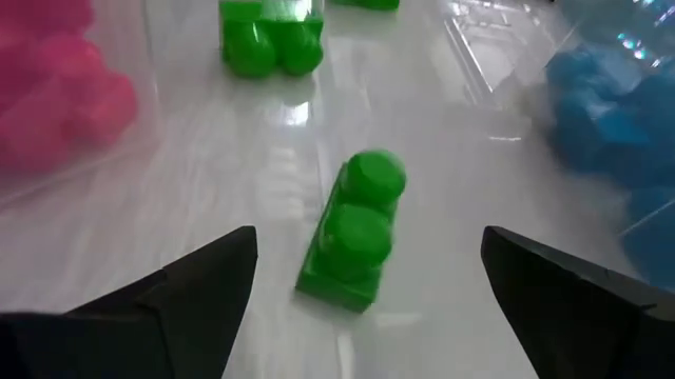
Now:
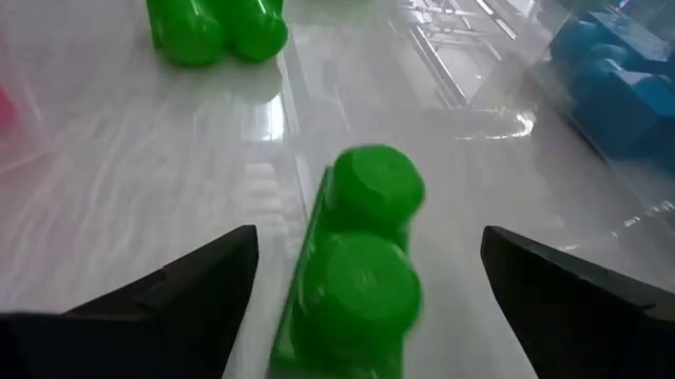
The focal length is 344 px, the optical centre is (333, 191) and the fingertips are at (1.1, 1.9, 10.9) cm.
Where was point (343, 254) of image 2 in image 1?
[348, 217]
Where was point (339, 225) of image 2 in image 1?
[348, 199]
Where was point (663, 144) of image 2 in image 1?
[612, 165]
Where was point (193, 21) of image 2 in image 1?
[254, 44]
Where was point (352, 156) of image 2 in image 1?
[360, 158]
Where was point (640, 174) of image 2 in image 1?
[594, 187]
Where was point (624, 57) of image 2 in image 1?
[603, 86]
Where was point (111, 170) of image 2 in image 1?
[195, 154]
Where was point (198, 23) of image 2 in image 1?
[258, 46]
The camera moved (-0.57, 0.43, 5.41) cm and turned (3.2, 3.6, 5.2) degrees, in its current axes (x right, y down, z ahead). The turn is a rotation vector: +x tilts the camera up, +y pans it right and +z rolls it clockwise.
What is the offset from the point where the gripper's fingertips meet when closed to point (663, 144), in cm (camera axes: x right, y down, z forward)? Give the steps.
In image 1: (612, 165)
Lens distortion: small
With the camera's turn undone = (612, 165) rotated by (-3.2, -3.6, -5.2) degrees = (574, 162)
Disparity in x = 574 - 663 = -89 px
Pixels from centre = 574 - 333 = 241 px
Depth = (focal length * move right - pixels from centre * move ahead) / disparity = (344 * (-0.57) - 241 * 5.41) / (-89) = (-196.08 - 1303.81) / (-89) = -1499.89 / (-89) = 16.9 cm
Right of the camera: about 16.5 cm
Down from the camera: about -2.3 cm
Offset = (right, down, depth) - fingertips = (16.5, -2.3, 16.9) - (1.1, 1.9, 10.9) = (15.4, -4.2, 6.0) cm
Between the fingers? no
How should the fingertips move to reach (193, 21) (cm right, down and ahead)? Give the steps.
In image 1: (254, 44)
Lens distortion: small
With the camera's turn undone = (254, 44) rotated by (-3.2, -3.6, -5.2) degrees = (221, 72)
Disparity in y = 72 - 21 = 51 px
Pixels from centre = 72 - 191 = -119 px
Depth = (focal length * move down - pixels from centre * move ahead) / disparity = (344 * 0.43 - (-119) * 5.41) / 51 = (147.92 - (-643.79)) / 51 = 791.71 / 51 = 15.5 cm
Right of the camera: about -6.4 cm
Down from the camera: about -7.8 cm
Offset = (right, down, depth) - fingertips = (-6.4, -7.8, 15.5) - (1.1, 1.9, 10.9) = (-7.5, -9.7, 4.6) cm
Between the fingers? no
